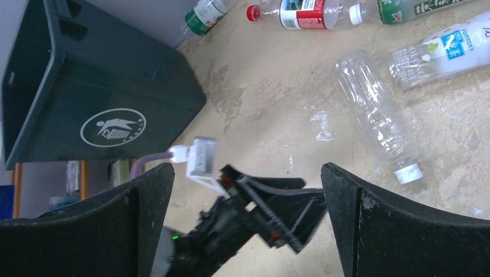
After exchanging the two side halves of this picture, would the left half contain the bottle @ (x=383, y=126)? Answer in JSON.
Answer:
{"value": "yes"}
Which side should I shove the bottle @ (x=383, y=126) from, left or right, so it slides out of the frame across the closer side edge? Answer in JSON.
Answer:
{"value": "left"}
